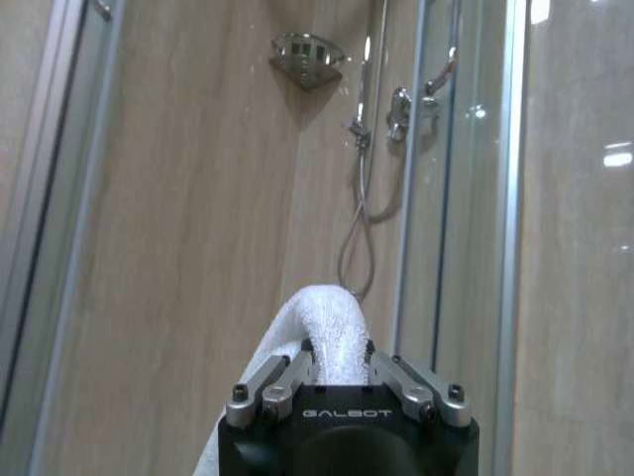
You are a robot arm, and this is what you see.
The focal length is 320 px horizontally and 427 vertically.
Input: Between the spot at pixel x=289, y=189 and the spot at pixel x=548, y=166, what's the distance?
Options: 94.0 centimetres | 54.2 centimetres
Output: 94.0 centimetres
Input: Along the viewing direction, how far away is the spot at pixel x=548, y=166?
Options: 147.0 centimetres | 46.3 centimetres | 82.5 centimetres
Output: 82.5 centimetres
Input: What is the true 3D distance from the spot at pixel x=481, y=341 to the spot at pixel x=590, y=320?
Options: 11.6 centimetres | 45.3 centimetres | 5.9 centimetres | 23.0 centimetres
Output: 23.0 centimetres
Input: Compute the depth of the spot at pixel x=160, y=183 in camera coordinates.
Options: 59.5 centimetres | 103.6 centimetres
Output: 103.6 centimetres
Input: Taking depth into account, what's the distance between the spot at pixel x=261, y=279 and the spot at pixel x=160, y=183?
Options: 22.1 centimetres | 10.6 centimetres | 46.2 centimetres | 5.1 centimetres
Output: 46.2 centimetres
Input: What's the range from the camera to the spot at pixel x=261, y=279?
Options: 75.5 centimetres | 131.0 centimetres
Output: 131.0 centimetres
